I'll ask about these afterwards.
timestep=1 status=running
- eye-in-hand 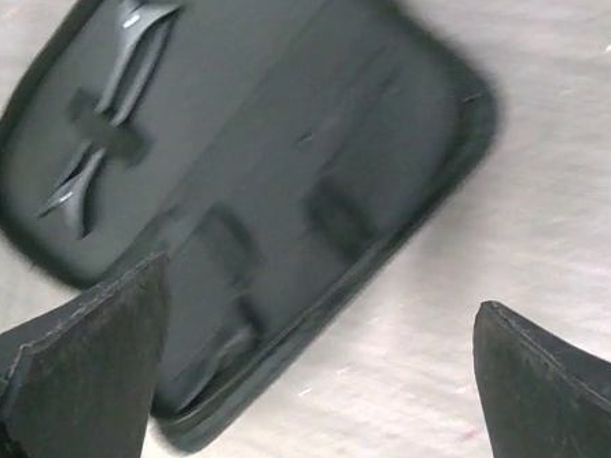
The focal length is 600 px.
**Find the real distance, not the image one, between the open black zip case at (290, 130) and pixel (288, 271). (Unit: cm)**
About 6.4 cm.

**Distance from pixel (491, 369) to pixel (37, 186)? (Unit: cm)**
About 27.4 cm.

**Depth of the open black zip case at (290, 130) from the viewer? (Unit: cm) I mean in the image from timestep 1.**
About 27.5 cm.

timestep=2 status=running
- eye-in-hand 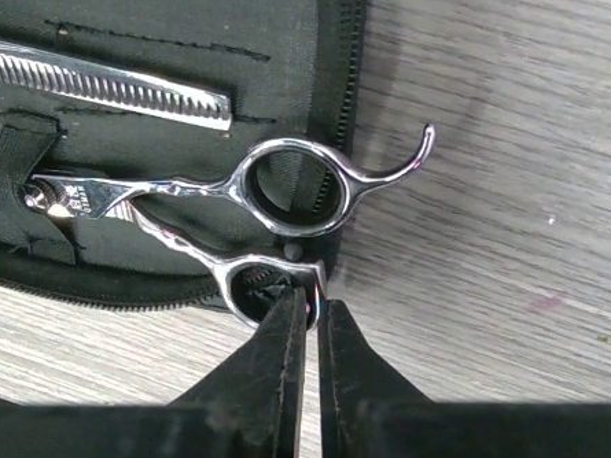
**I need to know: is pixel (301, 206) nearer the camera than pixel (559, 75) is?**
No.

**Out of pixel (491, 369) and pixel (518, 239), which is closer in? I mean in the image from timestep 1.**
Pixel (491, 369).

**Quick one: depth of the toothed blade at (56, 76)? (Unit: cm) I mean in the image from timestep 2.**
About 14.5 cm.

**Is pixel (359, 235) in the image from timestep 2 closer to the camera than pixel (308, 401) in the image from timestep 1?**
Yes.

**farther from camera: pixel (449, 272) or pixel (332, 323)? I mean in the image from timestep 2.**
Pixel (449, 272).

